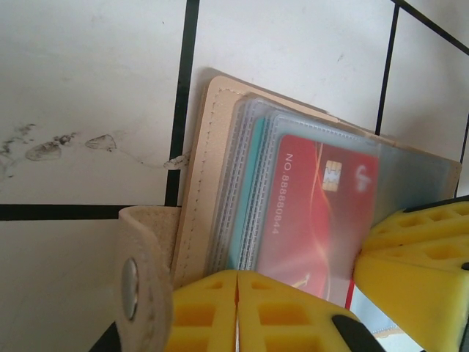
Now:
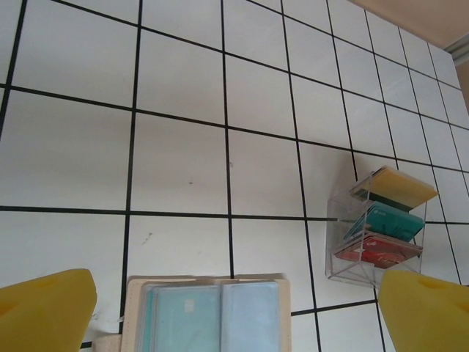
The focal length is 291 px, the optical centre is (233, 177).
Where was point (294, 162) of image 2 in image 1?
out of view
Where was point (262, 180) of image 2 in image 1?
out of view
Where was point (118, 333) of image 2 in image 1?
[165, 196]
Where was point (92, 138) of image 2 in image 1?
out of view
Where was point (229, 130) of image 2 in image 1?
out of view
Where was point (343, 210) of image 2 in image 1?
out of view
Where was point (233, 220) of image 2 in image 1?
[400, 12]
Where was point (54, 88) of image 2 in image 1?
out of view
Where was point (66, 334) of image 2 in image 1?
on the gripper
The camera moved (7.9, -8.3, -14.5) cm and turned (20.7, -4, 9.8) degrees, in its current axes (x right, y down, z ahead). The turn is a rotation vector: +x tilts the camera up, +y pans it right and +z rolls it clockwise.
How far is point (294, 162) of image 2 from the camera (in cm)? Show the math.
Match in image 1: out of view, so can't triangulate
Depth: about 35.5 cm
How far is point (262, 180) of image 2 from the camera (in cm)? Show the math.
Match in image 1: out of view, so can't triangulate
Depth: about 32.6 cm
